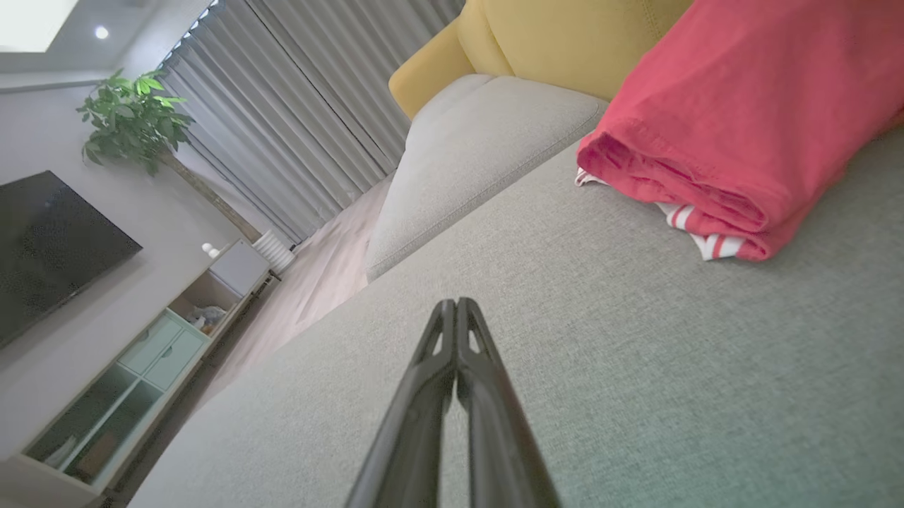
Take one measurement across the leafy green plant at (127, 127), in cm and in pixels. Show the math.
Actual size ≈ 72.0 cm
Endpoints: (92, 161), (162, 95)
Size in pixels = √((162 - 92)² + (161 - 95)²) = 96 px
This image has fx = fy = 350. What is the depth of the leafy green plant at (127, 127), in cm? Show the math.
Depth = focal length × actual size / size in pixels = 350 × 72.0 / 96 = 262.5 cm
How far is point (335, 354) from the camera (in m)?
0.350
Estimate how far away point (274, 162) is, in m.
3.557
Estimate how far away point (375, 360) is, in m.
0.292
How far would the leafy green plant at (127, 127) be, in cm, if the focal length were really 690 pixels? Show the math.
Depth = focal length × actual size / size in pixels = 690 × 72.0 / 96 = 517.5 cm
